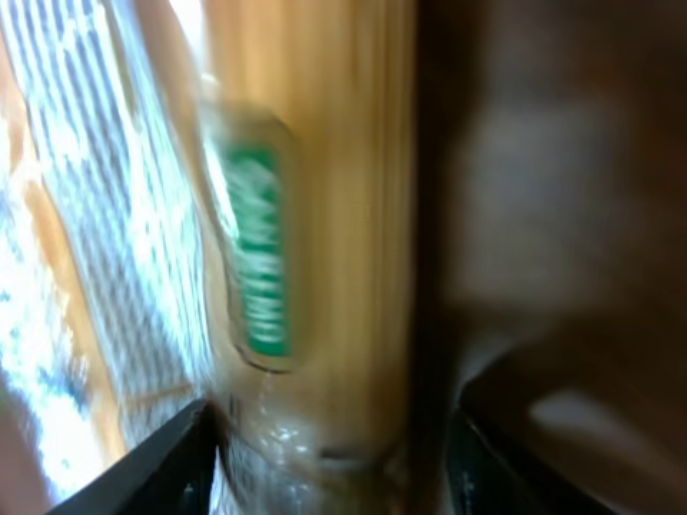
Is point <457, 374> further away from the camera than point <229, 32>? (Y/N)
Y

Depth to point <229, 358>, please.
3.3 in

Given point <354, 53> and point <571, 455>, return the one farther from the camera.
Point <571, 455>

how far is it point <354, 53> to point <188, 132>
1.9 in

